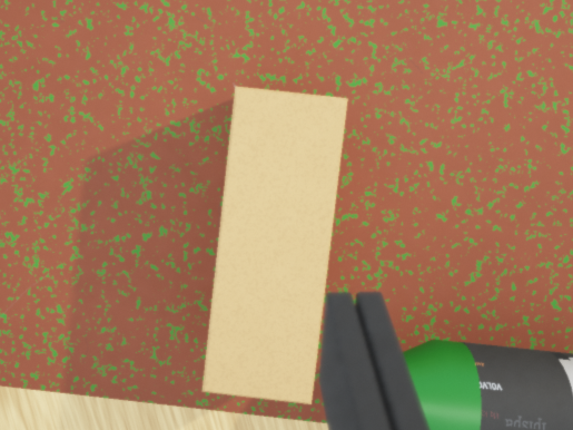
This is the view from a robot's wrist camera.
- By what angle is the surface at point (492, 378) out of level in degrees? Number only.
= 46
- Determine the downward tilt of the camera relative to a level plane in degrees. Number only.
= 83
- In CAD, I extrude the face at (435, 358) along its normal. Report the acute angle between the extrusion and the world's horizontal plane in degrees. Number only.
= 21
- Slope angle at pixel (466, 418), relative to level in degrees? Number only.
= 9
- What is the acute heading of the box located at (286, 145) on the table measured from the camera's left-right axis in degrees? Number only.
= 83
